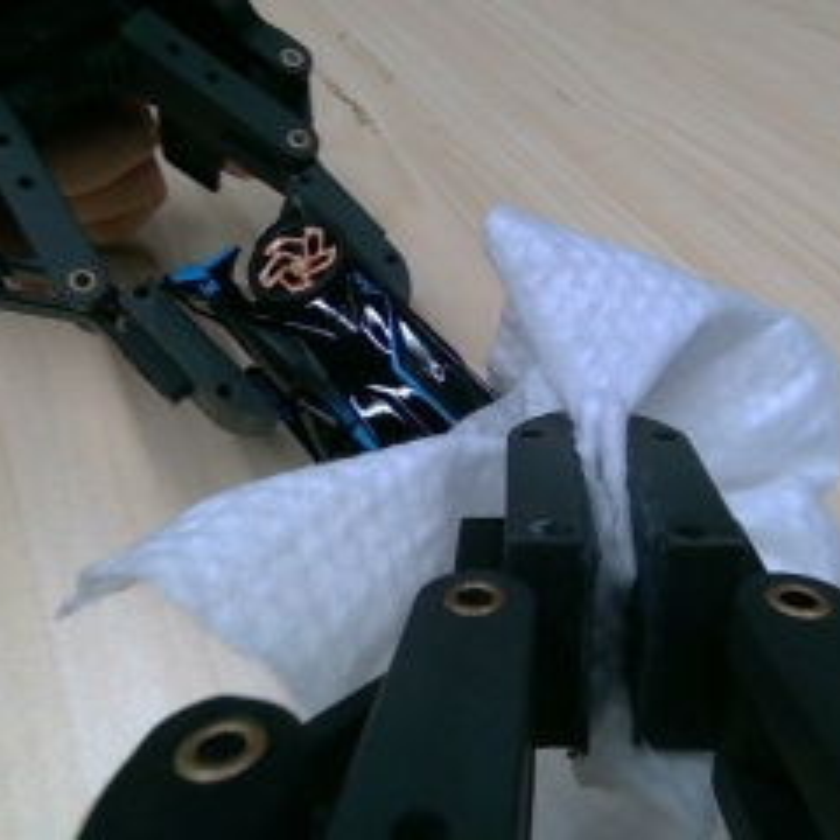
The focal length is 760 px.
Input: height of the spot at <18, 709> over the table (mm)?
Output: About 0 mm
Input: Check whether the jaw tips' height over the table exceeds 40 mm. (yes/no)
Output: Yes
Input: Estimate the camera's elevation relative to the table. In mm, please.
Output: About 165 mm
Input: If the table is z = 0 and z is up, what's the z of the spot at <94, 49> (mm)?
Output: About 86 mm
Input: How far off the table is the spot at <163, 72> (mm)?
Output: About 82 mm
